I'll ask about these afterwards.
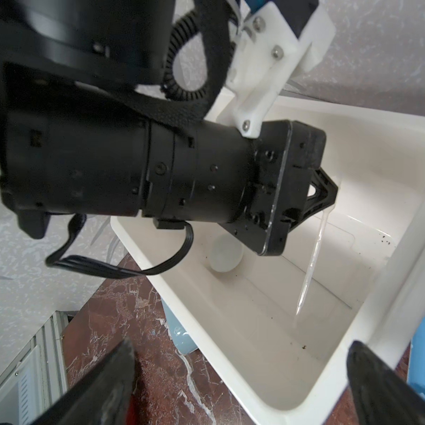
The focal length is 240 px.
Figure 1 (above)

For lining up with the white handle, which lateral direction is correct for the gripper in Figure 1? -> right
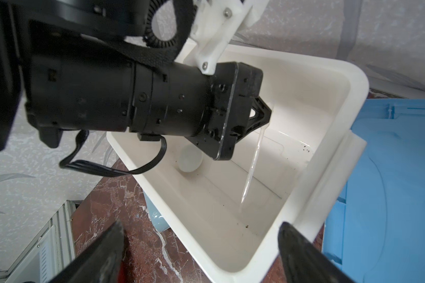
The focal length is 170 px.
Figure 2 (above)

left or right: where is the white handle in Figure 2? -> right
